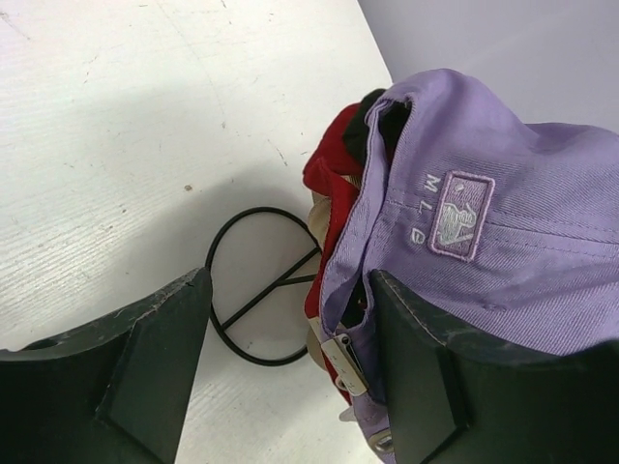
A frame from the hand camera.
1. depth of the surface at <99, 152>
0.272 m.
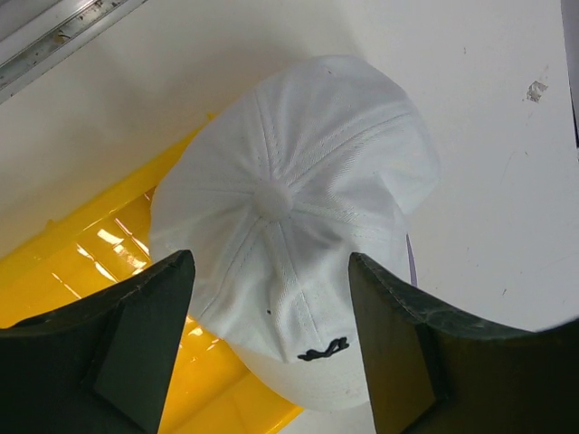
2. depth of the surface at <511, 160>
0.412 m.
